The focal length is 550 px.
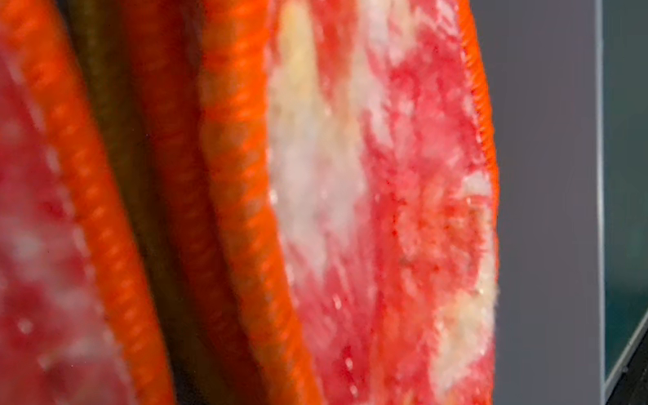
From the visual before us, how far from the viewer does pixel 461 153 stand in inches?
3.80

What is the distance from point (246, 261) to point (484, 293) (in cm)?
5.4

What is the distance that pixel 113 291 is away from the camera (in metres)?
0.060

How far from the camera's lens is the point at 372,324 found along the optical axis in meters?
0.084

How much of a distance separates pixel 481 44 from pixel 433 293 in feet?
0.192

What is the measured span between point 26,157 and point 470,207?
0.072m

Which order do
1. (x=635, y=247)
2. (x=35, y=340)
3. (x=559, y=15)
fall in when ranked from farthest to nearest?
(x=635, y=247) → (x=559, y=15) → (x=35, y=340)

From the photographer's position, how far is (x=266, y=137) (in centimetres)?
6.9

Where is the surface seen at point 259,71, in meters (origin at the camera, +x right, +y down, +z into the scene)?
(-0.008, -0.015, 0.066)

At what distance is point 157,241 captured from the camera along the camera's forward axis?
0.248 ft

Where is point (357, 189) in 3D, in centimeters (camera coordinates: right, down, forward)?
(0.5, -0.2, 8.1)

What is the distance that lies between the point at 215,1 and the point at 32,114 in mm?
23

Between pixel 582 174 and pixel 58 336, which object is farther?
pixel 582 174

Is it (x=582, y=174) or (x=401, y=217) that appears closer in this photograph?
(x=401, y=217)

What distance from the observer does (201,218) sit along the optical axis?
0.072m

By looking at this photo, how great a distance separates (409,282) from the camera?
9.0cm

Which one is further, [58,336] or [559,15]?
[559,15]

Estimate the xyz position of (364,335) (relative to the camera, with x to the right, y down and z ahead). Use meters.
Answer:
(0.006, 0.018, 0.083)

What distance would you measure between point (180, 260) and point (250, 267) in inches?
0.47

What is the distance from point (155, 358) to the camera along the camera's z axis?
65 mm

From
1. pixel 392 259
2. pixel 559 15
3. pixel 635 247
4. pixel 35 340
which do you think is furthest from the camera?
pixel 635 247

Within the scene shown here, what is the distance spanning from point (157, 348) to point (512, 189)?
97mm

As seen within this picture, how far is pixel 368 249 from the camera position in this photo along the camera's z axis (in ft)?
0.274
